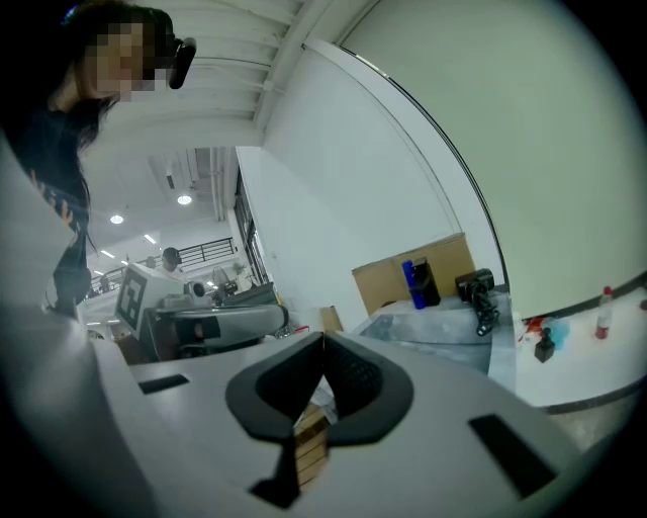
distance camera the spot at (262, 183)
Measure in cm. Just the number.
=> 172.0
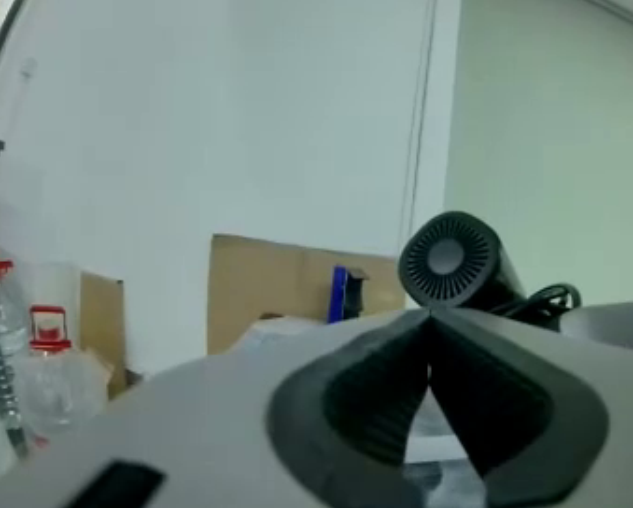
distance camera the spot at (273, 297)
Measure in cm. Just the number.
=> 90.2
